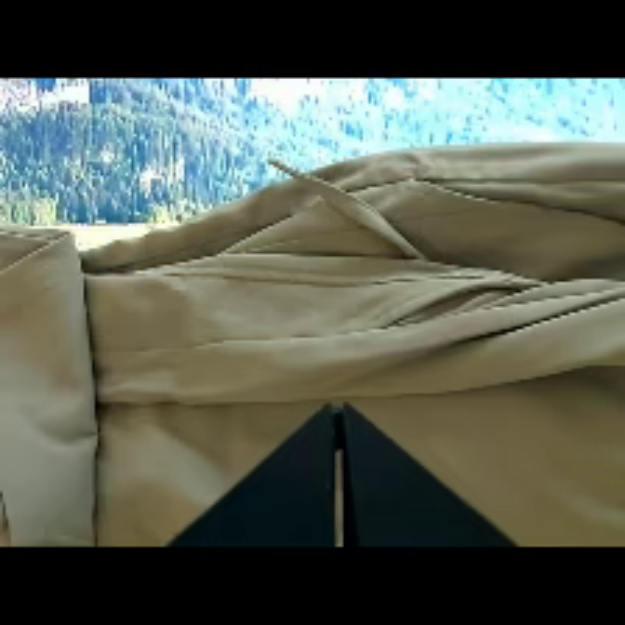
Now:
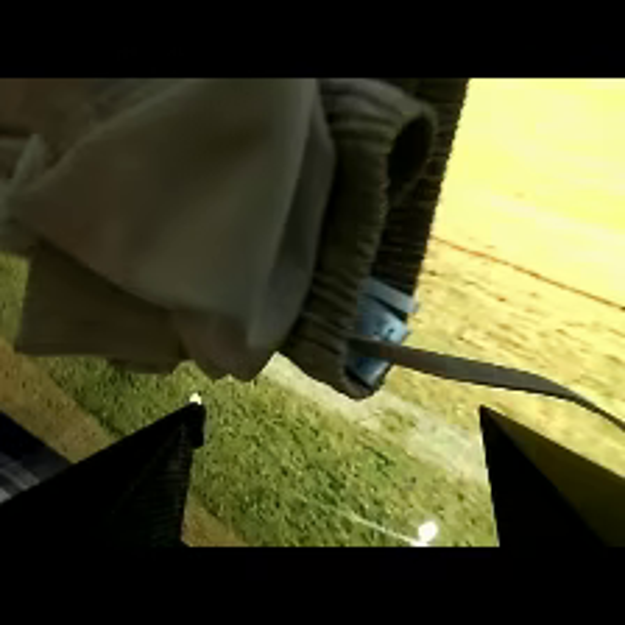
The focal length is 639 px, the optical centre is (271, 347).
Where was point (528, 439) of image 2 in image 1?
on the gripper
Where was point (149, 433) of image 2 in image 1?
on the gripper
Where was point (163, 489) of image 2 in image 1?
on the gripper
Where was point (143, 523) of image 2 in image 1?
on the gripper
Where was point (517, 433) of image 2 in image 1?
on the gripper
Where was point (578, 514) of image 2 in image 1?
on the gripper
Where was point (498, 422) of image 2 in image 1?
on the gripper
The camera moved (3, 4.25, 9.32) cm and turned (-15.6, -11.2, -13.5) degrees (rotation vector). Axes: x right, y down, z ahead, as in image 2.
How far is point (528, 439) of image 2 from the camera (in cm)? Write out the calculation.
In image 1: it moves with the camera, so can't triangulate
Depth ≈ 14.1 cm
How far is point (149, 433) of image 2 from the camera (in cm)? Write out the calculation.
In image 1: it moves with the camera, so can't triangulate
Depth ≈ 14.5 cm
